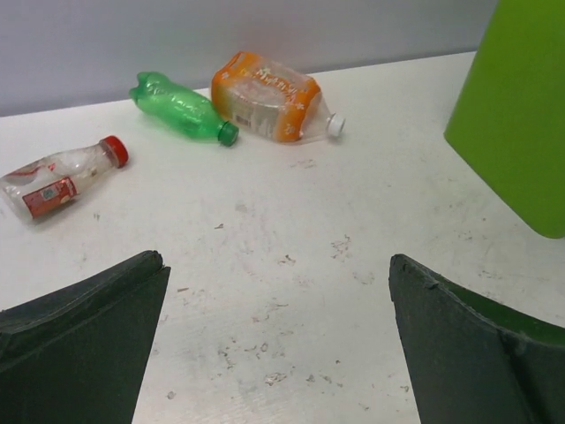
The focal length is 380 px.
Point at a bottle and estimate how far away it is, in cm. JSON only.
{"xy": [52, 180], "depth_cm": 44.2}
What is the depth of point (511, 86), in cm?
45.4
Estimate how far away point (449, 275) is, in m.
0.455
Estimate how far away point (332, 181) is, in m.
0.532
